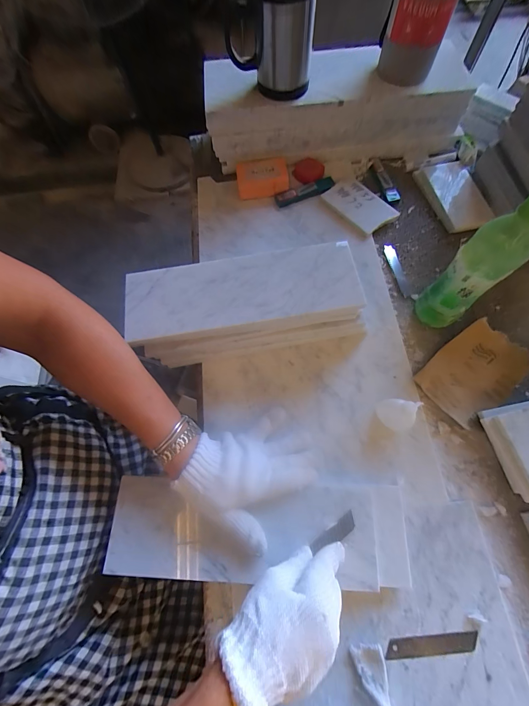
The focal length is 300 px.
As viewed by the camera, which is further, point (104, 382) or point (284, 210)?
point (284, 210)

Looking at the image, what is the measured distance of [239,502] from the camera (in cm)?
32.9

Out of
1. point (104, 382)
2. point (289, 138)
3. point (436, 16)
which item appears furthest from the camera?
point (289, 138)

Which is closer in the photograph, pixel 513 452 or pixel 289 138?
pixel 513 452

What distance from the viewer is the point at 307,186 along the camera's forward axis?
0.524m

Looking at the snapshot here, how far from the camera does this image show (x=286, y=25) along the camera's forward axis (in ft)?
1.338

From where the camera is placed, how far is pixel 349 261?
0.378 m

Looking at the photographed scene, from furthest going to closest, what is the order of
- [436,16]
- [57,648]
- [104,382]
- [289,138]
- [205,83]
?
[205,83], [289,138], [436,16], [57,648], [104,382]

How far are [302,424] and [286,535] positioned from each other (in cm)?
13.0

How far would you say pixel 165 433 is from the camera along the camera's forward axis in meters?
0.326

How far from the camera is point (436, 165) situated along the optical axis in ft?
1.770

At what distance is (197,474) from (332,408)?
19.7 cm

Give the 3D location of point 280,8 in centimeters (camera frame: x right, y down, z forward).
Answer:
(2.0, -42.6, 36.9)

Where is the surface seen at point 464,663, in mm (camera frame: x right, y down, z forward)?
(211, 327, 313)

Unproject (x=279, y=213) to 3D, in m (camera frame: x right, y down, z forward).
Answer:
(0.027, -0.249, 0.532)

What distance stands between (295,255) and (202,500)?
1.039ft

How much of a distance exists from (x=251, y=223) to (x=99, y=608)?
591mm

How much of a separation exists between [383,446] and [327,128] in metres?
0.507

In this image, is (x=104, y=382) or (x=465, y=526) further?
(x=465, y=526)

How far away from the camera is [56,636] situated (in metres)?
0.330

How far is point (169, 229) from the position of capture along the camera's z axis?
1.581 metres

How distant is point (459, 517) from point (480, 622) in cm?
10.1

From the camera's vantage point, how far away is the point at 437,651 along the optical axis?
318mm
